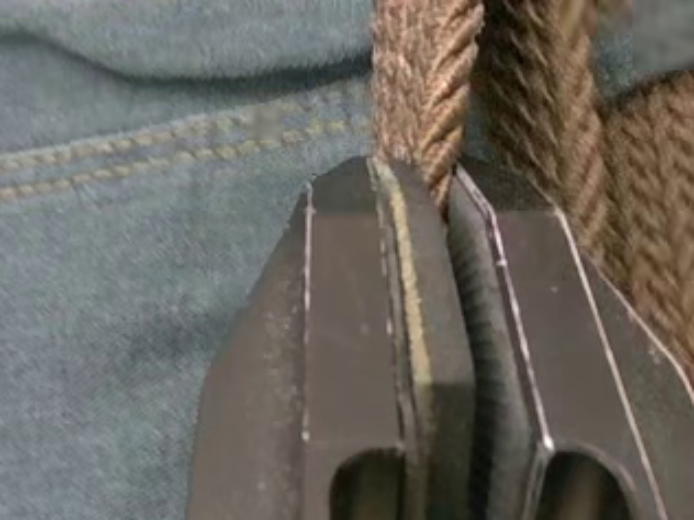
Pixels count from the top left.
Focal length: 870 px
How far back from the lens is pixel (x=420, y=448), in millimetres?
around 64mm
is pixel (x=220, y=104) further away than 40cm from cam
no
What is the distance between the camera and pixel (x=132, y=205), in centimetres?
around 17.9cm
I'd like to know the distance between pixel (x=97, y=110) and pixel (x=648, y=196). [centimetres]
around 12.6cm
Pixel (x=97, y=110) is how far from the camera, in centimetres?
around 18.9cm
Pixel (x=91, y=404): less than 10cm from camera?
no
